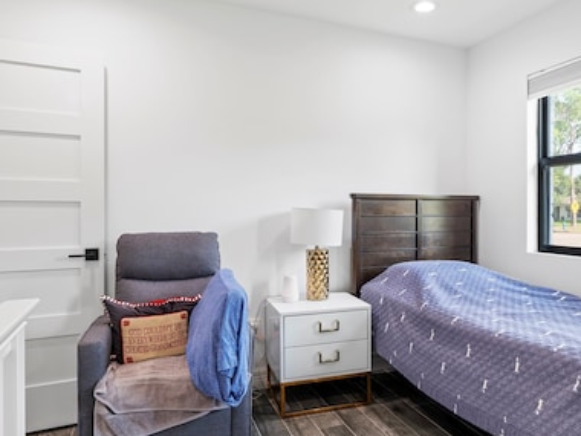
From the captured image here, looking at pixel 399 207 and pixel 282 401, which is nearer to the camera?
pixel 282 401

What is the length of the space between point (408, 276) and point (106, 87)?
2.14 meters

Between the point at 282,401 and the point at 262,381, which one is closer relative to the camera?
the point at 282,401

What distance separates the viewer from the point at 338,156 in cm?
325

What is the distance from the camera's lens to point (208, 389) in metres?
1.91

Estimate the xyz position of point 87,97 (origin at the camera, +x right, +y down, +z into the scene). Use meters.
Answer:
(-1.12, -0.68, 2.72)

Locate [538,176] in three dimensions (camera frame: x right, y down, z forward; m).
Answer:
(1.77, -0.29, 3.03)

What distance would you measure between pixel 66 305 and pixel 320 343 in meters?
1.44

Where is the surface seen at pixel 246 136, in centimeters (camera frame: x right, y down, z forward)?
(-27, -53, 305)

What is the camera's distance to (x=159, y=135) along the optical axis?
290 centimetres

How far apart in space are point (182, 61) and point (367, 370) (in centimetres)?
224

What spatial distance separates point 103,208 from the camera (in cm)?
272

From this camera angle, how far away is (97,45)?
2.82 metres

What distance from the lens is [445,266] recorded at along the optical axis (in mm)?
2868

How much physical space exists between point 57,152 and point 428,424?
8.40 ft

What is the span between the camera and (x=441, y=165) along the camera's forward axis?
11.5 feet

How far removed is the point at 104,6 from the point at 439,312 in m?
2.61

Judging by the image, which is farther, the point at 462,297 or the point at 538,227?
the point at 538,227

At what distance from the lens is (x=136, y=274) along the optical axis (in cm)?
264

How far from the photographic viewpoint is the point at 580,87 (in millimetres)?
2749

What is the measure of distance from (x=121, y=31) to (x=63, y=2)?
0.32 m
